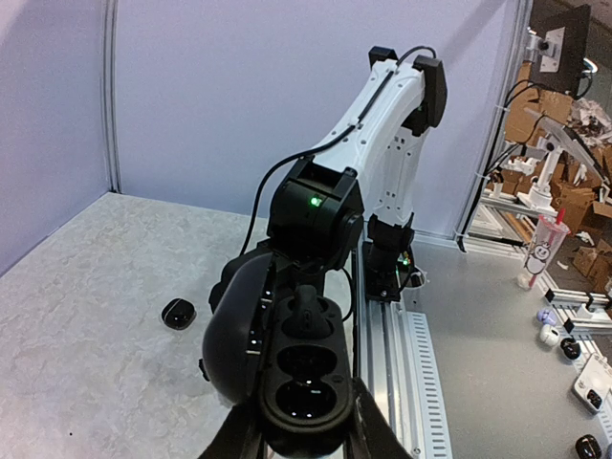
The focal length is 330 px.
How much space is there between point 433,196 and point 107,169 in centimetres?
93.2

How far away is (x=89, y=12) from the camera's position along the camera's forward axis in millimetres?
577

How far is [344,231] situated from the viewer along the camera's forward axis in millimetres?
282

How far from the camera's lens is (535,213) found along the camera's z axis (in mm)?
1091

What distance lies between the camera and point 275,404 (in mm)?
68

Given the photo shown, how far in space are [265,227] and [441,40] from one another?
61.1 cm

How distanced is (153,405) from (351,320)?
0.346 m

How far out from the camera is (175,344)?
0.442 meters

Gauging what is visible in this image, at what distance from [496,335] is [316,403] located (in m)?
0.613

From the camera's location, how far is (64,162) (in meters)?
0.651

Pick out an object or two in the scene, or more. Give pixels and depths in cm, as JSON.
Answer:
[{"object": "open black charging case", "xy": [304, 368], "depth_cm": 8.4}]

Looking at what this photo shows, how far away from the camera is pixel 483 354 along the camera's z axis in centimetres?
48.8

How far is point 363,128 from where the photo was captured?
0.315 meters

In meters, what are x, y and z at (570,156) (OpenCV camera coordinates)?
(3.156, -0.811, 2.900)

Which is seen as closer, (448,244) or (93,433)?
(93,433)

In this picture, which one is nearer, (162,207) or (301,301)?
(301,301)

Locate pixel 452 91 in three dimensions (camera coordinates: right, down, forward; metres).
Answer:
(0.351, -0.315, 0.669)

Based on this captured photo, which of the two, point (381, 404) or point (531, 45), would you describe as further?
point (531, 45)
